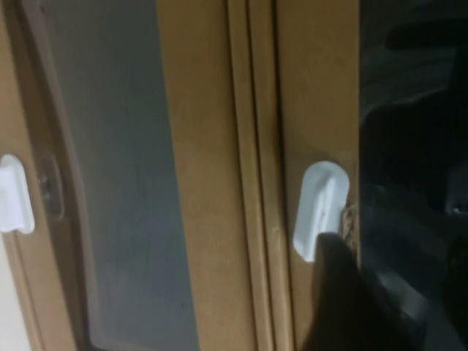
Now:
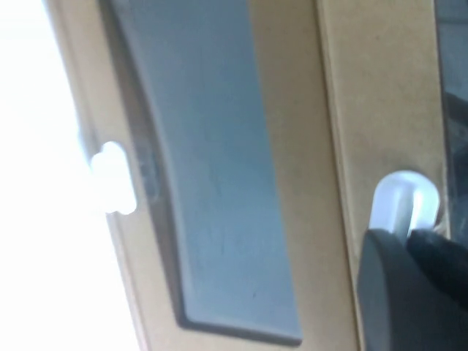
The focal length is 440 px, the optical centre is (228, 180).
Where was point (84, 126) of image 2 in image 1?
out of view
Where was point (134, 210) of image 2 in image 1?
[31, 232]
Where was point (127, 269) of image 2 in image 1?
[28, 291]
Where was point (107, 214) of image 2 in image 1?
[3, 233]
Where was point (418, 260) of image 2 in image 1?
on the gripper
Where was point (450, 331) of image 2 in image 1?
on the gripper
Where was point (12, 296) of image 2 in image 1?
out of view
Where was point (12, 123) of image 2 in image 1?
out of view
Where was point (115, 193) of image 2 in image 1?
[12, 212]
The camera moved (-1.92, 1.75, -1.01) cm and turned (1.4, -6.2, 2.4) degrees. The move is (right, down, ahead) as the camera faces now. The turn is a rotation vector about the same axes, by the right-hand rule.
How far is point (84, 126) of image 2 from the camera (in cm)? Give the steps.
Match in image 1: out of view, so can't triangulate
Depth: about 22.9 cm
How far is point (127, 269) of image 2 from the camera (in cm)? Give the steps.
Match in image 1: (28, 291)
Lens distortion: small
Corrected for the turn = (28, 291) rotated by (-1.4, 6.2, -2.4) degrees = (87, 305)
Disparity in x = 87 - 127 = -40 px
Pixels from centre = 87 - 228 = -141 px
Depth = (focal length * move right - pixels from centre * move ahead) / disparity = (440 * (-1.92) - (-141) * (-1.01)) / (-40) = (-844.8 - 142.41) / (-40) = -987.21 / (-40) = 24.7 cm
